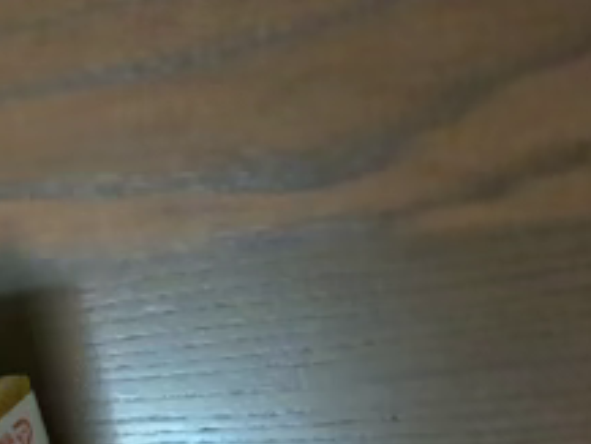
the point at column 480, row 200 depth from viewpoint = 23 centimeters
the point at column 431, row 194 depth estimate = 23 centimeters
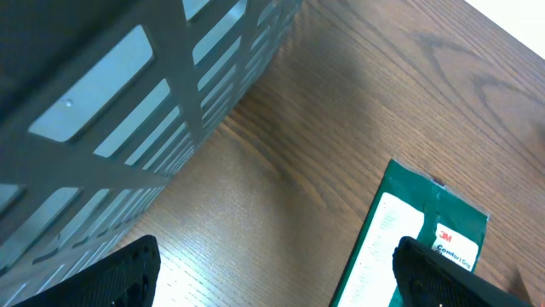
the point at column 467, row 48 depth from viewpoint = 37 centimeters
the point at column 443, row 187 depth estimate = 32 centimeters
